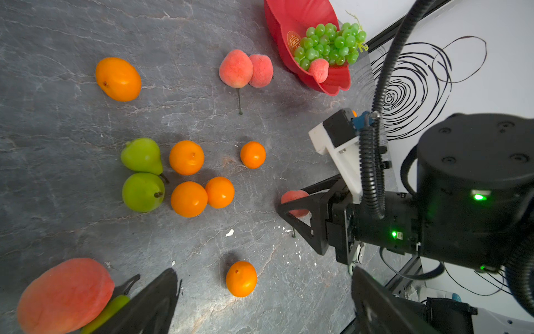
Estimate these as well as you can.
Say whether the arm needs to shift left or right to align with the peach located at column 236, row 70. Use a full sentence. Aligning the TCP with the peach located at column 236, row 70 requires a shift to the left.
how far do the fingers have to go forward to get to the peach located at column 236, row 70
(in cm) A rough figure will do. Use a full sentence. The gripper's remaining advance to be level with the peach located at column 236, row 70 is 20 cm.
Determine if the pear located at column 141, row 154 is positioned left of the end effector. yes
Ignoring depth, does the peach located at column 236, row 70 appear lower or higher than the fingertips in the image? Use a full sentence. The peach located at column 236, row 70 is higher in the image.
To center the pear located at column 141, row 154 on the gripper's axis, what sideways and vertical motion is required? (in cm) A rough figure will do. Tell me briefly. Go 10 cm to the left and 3 cm up.
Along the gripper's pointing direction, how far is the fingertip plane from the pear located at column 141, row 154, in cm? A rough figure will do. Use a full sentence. The approach-axis offset between the TCP and the pear located at column 141, row 154 is 9 cm.
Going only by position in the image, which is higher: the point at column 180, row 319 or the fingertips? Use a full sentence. In the image, the fingertips appear higher than the point at column 180, row 319.
